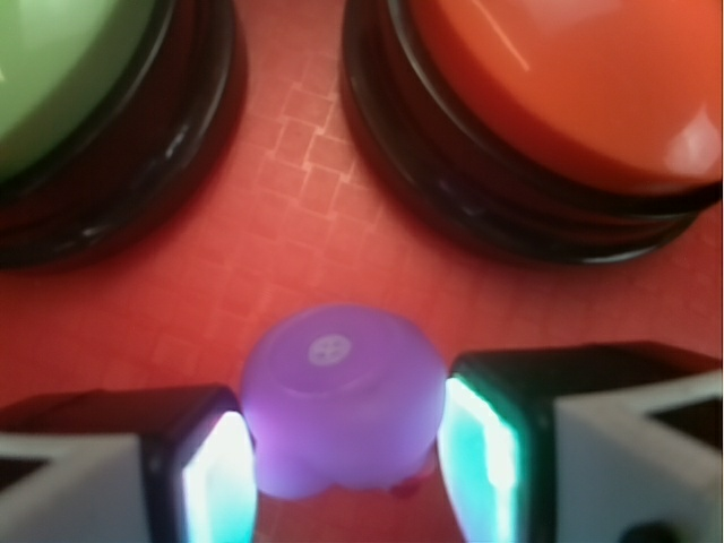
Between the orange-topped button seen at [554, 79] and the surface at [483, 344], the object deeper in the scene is the surface at [483, 344].
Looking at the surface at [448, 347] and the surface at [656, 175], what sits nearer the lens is the surface at [656, 175].
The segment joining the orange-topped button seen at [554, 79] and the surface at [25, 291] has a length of 10.3 centimetres.
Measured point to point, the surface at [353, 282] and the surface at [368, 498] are 4.2 centimetres apart.
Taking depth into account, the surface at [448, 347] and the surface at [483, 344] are 0.7 centimetres apart.
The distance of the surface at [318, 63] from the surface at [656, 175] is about 6.7 centimetres.
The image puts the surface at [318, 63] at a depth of 8.0 centimetres.
